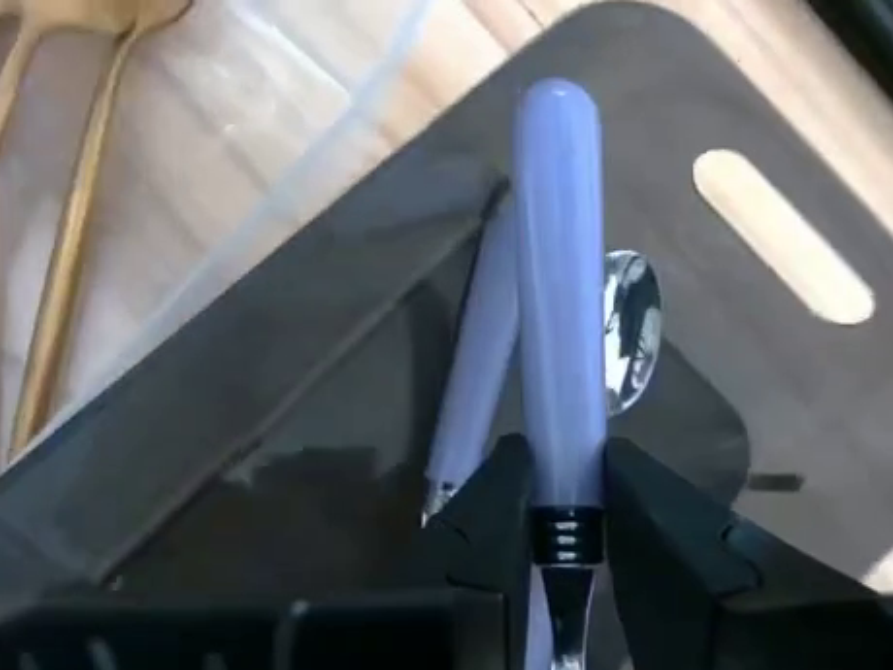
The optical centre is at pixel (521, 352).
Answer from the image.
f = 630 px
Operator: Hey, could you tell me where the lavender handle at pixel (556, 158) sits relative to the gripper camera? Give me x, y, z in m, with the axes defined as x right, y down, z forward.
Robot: (0.007, -0.033, 0.107)
